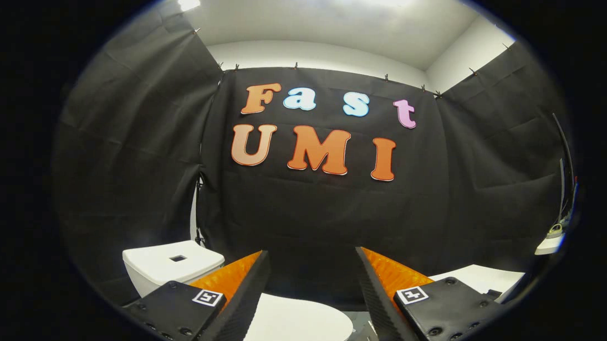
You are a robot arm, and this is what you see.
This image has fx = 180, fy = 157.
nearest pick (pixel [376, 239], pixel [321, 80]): Pixel [376, 239]
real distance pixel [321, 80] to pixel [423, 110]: 93 cm
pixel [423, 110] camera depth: 119 cm
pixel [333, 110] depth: 126 cm
